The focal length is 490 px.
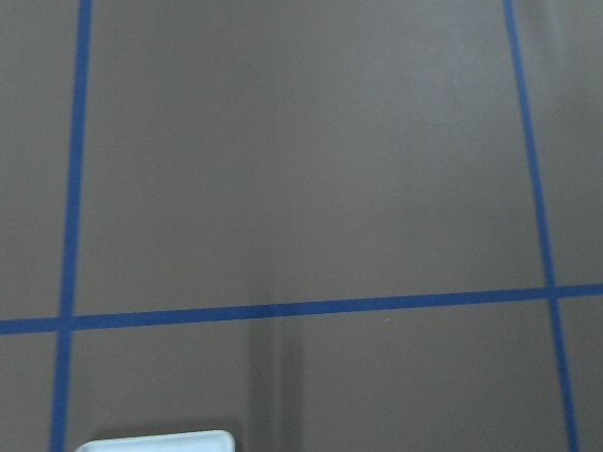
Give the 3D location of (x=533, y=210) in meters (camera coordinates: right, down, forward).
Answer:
(0.215, -0.015, 0.446)

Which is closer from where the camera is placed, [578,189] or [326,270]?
[326,270]

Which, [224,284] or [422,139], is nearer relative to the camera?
[224,284]

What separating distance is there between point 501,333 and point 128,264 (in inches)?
12.30

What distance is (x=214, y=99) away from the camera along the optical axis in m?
0.41

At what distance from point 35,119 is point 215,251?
17.4cm

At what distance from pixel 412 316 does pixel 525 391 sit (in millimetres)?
117

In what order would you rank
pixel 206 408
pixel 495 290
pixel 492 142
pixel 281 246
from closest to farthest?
pixel 206 408
pixel 281 246
pixel 495 290
pixel 492 142

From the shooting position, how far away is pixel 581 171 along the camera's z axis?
466 millimetres

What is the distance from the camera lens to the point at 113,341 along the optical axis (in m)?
0.36

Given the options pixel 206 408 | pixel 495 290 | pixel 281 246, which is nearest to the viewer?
pixel 206 408

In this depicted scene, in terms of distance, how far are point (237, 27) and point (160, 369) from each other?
29.4 cm

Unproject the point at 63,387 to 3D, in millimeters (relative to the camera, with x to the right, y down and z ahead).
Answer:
(-168, 114, 346)

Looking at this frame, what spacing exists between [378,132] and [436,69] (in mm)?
91

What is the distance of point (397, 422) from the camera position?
15.08 inches

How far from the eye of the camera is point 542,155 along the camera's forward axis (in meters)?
0.46

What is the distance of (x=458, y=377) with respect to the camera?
1.312ft

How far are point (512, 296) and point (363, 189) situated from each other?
163 mm

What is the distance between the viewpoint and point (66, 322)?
0.36 meters

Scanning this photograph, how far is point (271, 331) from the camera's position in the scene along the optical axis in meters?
0.38

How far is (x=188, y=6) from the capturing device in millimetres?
426

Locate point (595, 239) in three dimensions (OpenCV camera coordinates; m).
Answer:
(0.277, 0.013, 0.452)

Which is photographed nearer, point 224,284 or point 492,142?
point 224,284
